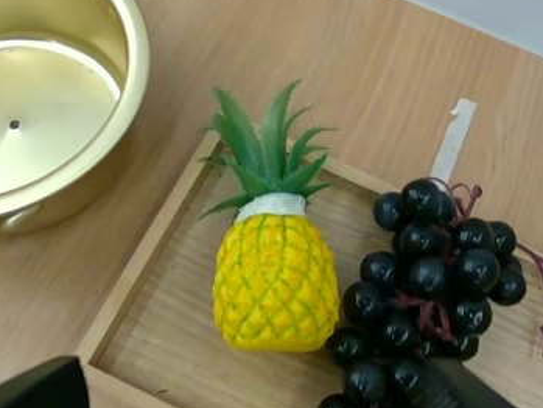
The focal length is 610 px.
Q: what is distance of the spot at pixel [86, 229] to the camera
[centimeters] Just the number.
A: 33.9
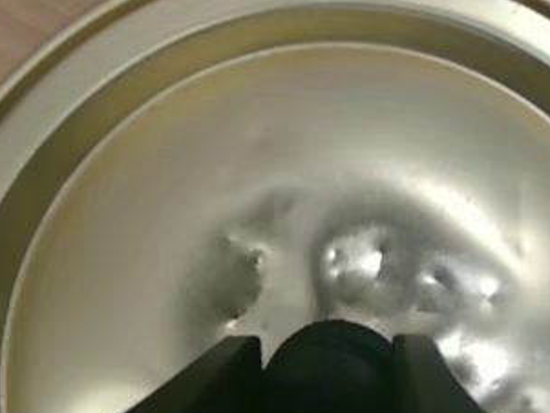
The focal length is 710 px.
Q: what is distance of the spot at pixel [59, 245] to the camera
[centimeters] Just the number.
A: 15.3
